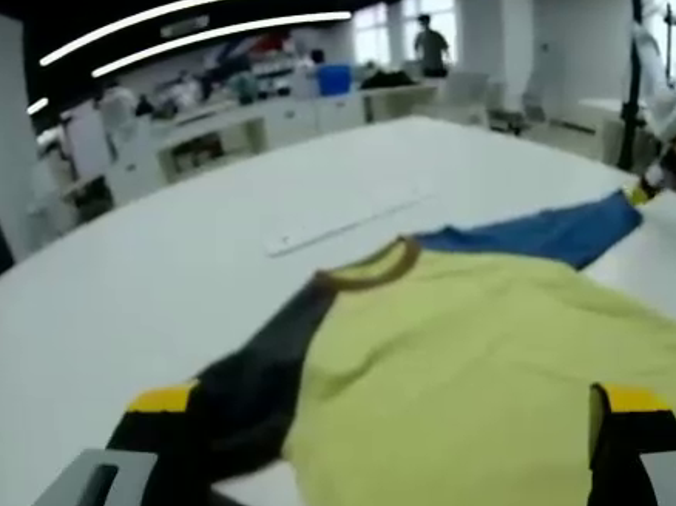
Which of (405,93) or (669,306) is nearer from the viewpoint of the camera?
(669,306)

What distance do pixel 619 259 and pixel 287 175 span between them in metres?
0.669

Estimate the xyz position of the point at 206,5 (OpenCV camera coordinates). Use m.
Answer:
(-2.523, -4.183, 4.146)

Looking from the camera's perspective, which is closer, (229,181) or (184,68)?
(229,181)

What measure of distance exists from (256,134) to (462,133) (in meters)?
1.935

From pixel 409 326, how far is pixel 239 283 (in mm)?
224

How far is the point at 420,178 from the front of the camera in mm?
604

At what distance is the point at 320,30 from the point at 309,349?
667.5 cm

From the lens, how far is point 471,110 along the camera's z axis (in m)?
2.361

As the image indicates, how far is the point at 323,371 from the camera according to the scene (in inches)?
10.07

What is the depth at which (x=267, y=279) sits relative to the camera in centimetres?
39.9

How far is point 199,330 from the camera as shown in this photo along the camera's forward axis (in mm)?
339

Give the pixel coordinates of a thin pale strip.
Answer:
[346,215]

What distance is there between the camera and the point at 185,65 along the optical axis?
498.2cm

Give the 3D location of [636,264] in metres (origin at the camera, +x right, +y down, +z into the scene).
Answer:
(0.371, 0.016, 0.285)

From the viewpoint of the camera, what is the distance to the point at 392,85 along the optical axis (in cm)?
250.6

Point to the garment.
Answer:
(507, 381)

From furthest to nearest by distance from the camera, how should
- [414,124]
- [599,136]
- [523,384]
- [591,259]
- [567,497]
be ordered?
1. [599,136]
2. [414,124]
3. [591,259]
4. [523,384]
5. [567,497]

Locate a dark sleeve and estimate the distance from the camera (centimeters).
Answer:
[250, 381], 24.5 centimeters

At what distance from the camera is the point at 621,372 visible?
183 millimetres
